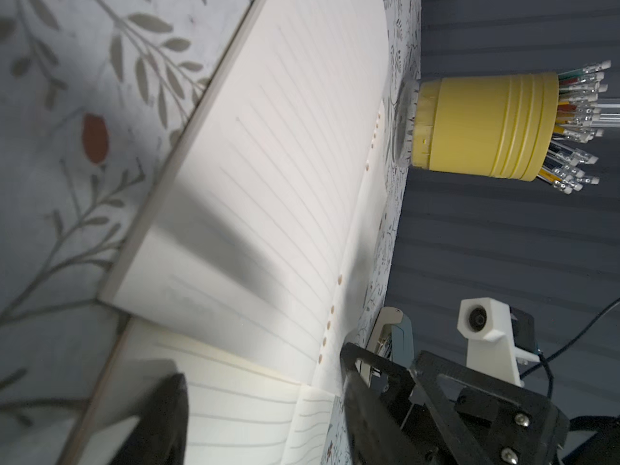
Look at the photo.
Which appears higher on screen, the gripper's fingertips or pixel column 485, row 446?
The gripper's fingertips.

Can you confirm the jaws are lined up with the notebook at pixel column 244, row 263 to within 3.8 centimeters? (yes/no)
Yes.

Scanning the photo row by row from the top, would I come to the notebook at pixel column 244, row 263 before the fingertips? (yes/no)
Yes.

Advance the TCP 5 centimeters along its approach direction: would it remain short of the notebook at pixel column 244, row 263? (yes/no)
No.

